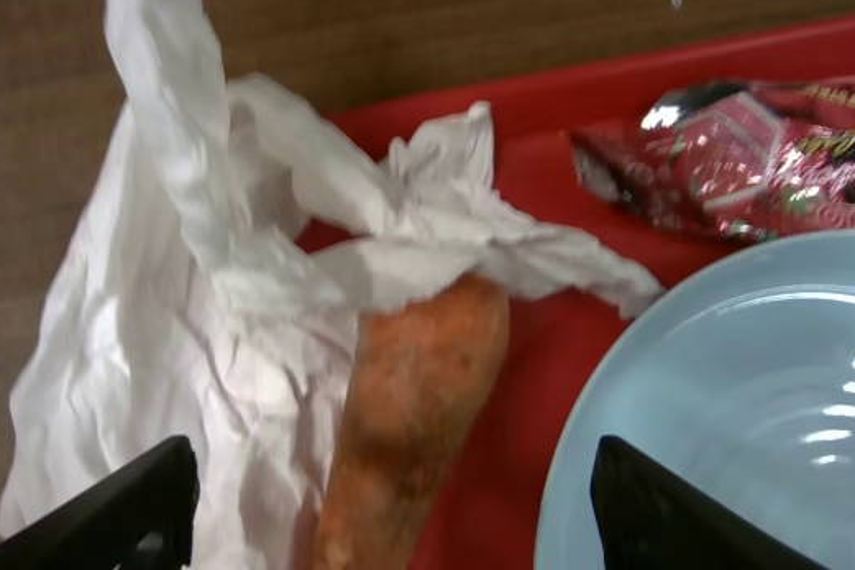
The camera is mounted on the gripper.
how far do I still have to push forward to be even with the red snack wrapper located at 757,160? 3.4 in
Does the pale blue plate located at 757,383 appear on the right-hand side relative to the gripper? Yes
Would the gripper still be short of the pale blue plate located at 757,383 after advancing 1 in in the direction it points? Yes
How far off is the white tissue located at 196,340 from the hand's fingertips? 2.9 in
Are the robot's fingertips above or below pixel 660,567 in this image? Above
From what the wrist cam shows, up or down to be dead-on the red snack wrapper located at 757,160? Up
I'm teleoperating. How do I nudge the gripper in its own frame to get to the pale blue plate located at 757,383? Right: 4.2 in; down: 1.0 in; forward: 2.2 in
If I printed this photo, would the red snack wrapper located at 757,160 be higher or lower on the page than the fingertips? Higher
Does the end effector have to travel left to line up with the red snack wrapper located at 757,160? No
